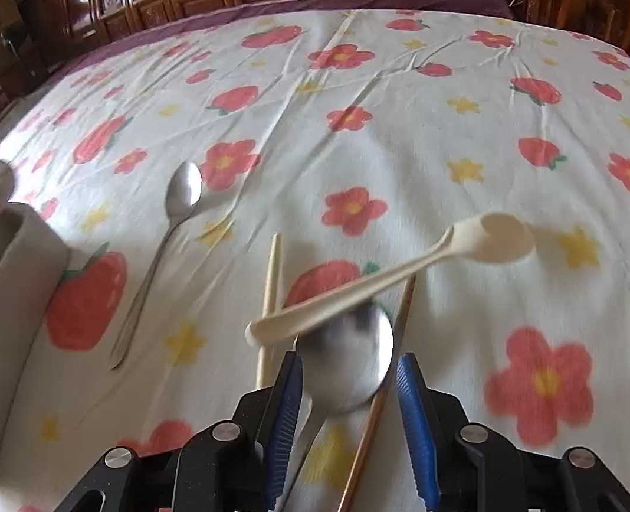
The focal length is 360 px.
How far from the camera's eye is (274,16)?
46.6cm

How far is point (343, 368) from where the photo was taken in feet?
0.493

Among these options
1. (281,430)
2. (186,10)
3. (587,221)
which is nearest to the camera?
(281,430)

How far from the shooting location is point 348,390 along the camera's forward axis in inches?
5.71

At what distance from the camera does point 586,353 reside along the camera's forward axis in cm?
13.0

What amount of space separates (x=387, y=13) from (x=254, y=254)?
0.408 metres

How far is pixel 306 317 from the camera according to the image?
0.151 metres

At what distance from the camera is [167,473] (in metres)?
0.067

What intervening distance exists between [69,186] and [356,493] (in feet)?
1.166

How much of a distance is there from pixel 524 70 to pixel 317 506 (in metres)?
0.382

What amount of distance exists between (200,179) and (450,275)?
6.61 inches

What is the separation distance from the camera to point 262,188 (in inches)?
9.05

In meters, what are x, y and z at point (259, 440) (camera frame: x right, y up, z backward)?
(-0.014, -0.042, -0.076)

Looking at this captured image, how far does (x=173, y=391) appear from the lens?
0.526 feet

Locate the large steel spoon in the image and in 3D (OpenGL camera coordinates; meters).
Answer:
(352,360), at (0.016, -0.045, -0.151)

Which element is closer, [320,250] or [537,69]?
[320,250]

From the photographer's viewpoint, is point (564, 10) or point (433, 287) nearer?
point (433, 287)

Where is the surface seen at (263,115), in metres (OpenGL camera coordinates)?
(-0.044, 0.116, -0.284)
